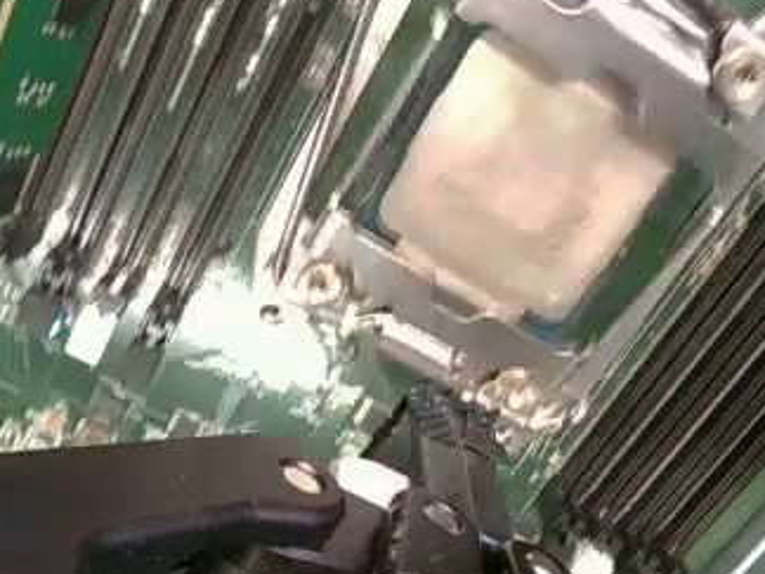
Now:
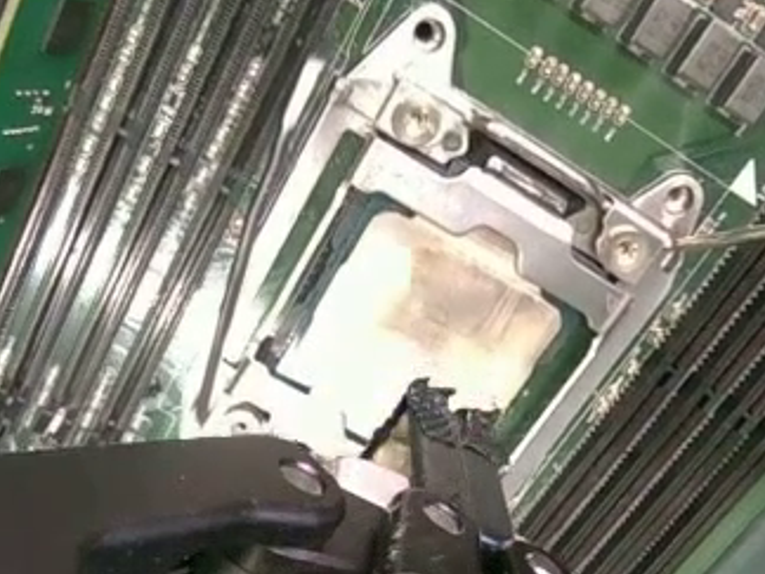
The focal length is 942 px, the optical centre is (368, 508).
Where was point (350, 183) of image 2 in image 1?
[452, 10]
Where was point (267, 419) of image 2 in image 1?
[350, 278]
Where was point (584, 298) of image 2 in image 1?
[696, 135]
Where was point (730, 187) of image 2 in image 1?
out of view
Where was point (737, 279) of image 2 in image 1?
out of view
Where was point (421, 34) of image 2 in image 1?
out of view
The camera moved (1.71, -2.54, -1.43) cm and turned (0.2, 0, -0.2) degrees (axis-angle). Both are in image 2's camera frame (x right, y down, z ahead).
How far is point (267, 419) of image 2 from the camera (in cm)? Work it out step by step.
In image 1: (350, 278)
Lens distortion: small
Corrected for the turn = (350, 278) rotated by (-0.2, 0, 0.2) degrees = (351, 281)
Shift in y = 281 - 419 = -138 px
Pixels from centre = 281 - 508 = -227 px
Depth = (focal length * move down - pixels from centre * move ahead) / shift = (942 * (-2.54) - (-227) * (-1.43)) / (-138) = (-2392.68 - 324.61) / (-138) = -2717.29 / (-138) = 19.7 cm
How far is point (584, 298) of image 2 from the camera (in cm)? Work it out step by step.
In image 1: (696, 135)
Lens distortion: small
Corrected for the turn = (696, 135) rotated by (-0.2, 0, 0.2) degrees = (697, 140)
Shift in y = 140 - 298 = -158 px
Pixels from centre = 140 - 508 = -368 px
Depth = (focal length * move down - pixels from centre * move ahead) / shift = (942 * (-2.54) - (-368) * (-1.43)) / (-158) = (-2392.68 - 526.24) / (-158) = -2918.92 / (-158) = 18.5 cm
